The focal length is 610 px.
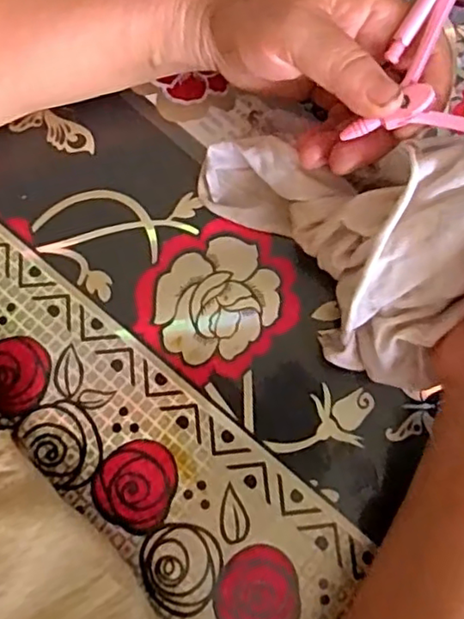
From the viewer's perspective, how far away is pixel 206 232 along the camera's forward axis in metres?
0.31

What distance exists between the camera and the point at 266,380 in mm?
297

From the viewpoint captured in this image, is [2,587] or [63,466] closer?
[2,587]

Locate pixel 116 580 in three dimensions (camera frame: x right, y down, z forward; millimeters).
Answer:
(-41, 98, 252)

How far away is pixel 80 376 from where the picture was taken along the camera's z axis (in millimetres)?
303

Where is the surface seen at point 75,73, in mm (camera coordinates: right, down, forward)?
(-72, -109, 277)

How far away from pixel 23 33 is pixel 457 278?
21.2cm

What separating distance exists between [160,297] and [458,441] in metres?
0.15

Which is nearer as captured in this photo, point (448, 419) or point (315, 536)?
point (448, 419)

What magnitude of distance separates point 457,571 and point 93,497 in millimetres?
160

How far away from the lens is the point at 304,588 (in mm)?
286

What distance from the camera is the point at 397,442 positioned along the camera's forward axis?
28.9 centimetres

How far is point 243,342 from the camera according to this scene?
11.82 inches

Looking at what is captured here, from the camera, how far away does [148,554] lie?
0.29 m

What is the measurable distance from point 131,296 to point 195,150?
8.2cm

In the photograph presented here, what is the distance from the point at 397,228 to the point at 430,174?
0.080ft

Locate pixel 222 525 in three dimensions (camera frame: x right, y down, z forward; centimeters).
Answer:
(-0.2, 9.4, 29.1)

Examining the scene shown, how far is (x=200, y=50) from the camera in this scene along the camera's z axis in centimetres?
26.4

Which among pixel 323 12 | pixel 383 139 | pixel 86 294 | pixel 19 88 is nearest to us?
pixel 323 12

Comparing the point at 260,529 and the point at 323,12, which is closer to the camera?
the point at 323,12

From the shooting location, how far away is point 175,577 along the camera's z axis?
0.950 feet

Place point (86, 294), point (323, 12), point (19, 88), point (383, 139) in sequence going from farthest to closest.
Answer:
1. point (86, 294)
2. point (19, 88)
3. point (383, 139)
4. point (323, 12)

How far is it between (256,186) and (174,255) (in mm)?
54
